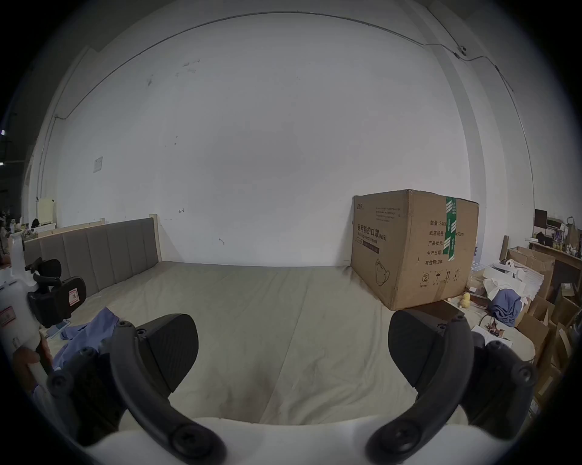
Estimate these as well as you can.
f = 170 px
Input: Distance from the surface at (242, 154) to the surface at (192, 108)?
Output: 66.0 cm
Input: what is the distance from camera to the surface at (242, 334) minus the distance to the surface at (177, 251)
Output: -68.9 cm
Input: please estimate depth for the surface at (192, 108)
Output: 100.3 cm
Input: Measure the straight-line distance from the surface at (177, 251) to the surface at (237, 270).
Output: 56.7 cm
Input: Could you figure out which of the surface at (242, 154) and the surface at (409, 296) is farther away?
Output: the surface at (242, 154)
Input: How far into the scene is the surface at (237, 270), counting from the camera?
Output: 106.8 cm
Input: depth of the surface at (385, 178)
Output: 110.8 cm
